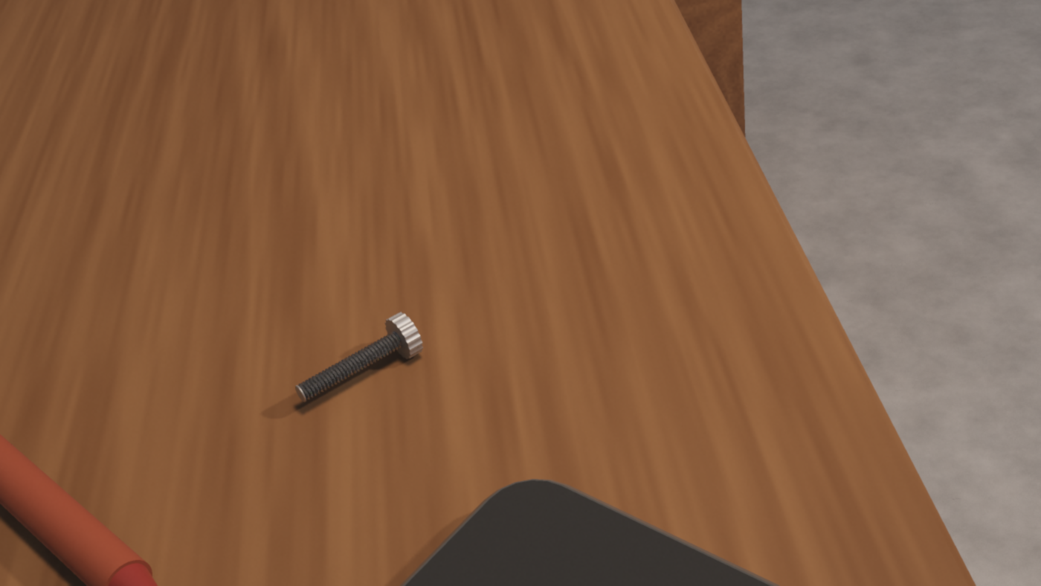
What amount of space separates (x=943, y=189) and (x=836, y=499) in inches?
55.37

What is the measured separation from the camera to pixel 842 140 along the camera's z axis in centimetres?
165.6

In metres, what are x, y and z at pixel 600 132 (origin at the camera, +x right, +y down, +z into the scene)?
(0.021, -0.042, 0.331)

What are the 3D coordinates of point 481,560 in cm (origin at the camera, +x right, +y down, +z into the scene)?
(-0.7, 4.5, 21.1)

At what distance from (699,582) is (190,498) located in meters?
0.102

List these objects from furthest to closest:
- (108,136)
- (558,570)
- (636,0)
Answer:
(636,0)
(108,136)
(558,570)

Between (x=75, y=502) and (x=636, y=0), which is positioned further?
(x=636, y=0)

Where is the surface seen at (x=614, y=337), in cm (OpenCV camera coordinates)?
(2.0, 0.9, 26.5)

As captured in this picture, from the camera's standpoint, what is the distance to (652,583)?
0.203 metres

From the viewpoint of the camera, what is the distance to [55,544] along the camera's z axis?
0.749ft

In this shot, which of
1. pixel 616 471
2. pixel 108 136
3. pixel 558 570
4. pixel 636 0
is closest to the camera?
pixel 558 570

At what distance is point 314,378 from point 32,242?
11.2 centimetres

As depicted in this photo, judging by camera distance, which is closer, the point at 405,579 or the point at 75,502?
the point at 405,579

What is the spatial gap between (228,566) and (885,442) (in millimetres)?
122

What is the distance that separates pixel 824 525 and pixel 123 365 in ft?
0.509

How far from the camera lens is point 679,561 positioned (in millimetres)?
205

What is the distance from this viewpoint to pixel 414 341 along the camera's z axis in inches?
10.36

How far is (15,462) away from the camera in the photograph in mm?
244

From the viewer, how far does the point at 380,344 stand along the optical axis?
26.3cm

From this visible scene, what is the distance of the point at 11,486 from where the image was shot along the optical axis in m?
0.240

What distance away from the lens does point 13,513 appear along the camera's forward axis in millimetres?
239

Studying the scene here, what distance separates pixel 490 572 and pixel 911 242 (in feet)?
4.405
